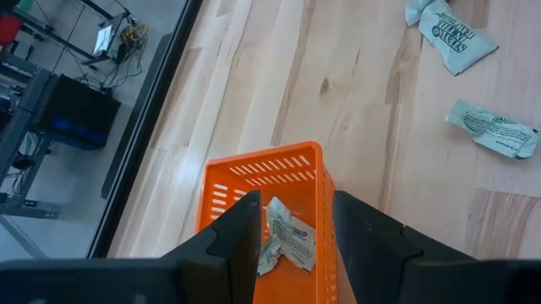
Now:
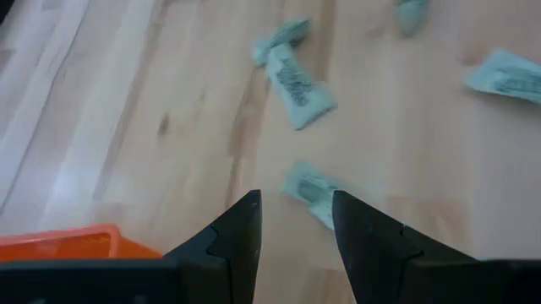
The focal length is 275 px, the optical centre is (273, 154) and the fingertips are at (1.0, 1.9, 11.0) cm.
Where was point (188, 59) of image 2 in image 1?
[342, 31]
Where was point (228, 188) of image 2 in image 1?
[388, 129]
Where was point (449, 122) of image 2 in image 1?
out of view
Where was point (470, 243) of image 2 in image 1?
out of view
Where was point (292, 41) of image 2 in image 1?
out of view
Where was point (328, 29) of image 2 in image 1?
out of view
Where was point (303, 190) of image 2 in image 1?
[468, 122]
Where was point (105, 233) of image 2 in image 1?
[311, 147]
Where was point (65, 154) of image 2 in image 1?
[246, 117]
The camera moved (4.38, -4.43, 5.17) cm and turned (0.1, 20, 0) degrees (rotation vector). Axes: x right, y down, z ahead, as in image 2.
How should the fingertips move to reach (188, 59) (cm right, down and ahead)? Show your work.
Same point in image 1: (342, 31)
Lens distortion: small
Without the rotation = (342, 31) rotated by (-0.1, -20, 0) degrees = (244, 35)
Parallax in x = 244 − 188 = 56 px
Pixels from centre = 244 − 273 = -29 px
Depth = (focal length × move right − pixels from centre × move ahead) / parallax = (275 × 4.38 − (-29) × 5.17) / 56 = (1204.5 − (-149.93)) / 56 = 1354.43 / 56 = 24.2 cm
Right of the camera = (x − centre x) × depth / focal length = (188 − 273) × 24.2 / 275 = -7.5 cm
Down from the camera = (y − centre y) × depth / focal length = (59 − 154) × 24.2 / 275 = -8.4 cm
From the fingertips = (right, down, depth) − fingertips = (-7.5, -8.4, 24.2) − (1.0, 1.9, 11.0) = (-8.5, -10.3, 13.2) cm
Would closing now pinch that exact spot? no
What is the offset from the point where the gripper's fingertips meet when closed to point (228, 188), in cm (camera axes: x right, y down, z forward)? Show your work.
Same point in image 1: (388, 129)
Lens distortion: small
Without the rotation = (388, 129) rotated by (-0.1, -20, 0) degrees = (286, 131)
Parallax in x = 286 − 228 = 58 px
Pixels from centre = 286 − 273 = 13 px
Depth = (focal length × move right − pixels from centre × move ahead) / parallax = (275 × 4.38 − 13 × 5.17) / 58 = (1204.5 − 67.21) / 58 = 1137.29 / 58 = 19.6 cm
Right of the camera = (x − centre x) × depth / focal length = (228 − 273) × 19.6 / 275 = -3.2 cm
Down from the camera = (y − centre y) × depth / focal length = (188 − 154) × 19.6 / 275 = 2.4 cm
From the fingertips = (right, down, depth) − fingertips = (-3.2, 2.4, 19.6) − (1.0, 1.9, 11.0) = (-4.2, 0.5, 8.6) cm
Would closing now pinch that exact spot? no
